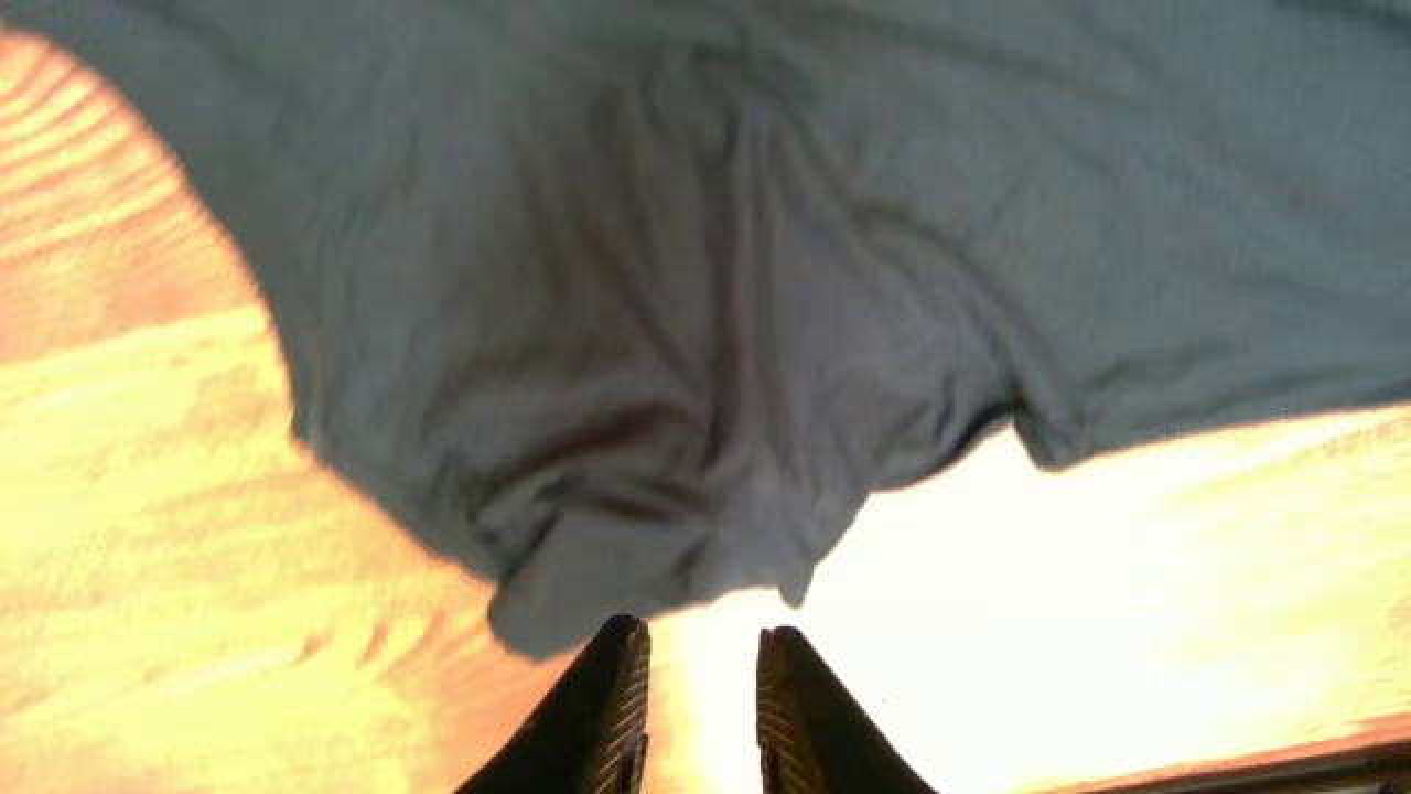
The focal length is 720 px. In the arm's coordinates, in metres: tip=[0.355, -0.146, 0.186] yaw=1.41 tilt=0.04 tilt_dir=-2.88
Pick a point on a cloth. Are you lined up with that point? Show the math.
Cloth: pixel (684, 250)
Spot straight below the gripper: (716, 283)
Error right in the image: about -0.011 m
Error up in the image: about 0.012 m
Image right, in the arm's axes = (cos(yaw), sin(yaw)) = (cos(1.41), sin(1.41)) = (0.160, 0.987)
Image up, in the arm's axes = (-sin(yaw), cos(yaw)) = (-0.987, 0.160)
Move = error right * image right + error up * image up = -0.011 * (0.160, 0.987) + 0.012 * (-0.987, 0.160) = (-0.014, -0.009) m
Target = tip + move = (0.355, -0.146) + (-0.014, -0.009) = (0.341, -0.155) m
Distance to move = sqrt((-0.014)^2 + (-0.009)^2) = 0.017 m
Lined up (within 0.02 m)? 0.017 < 0.02, so yes
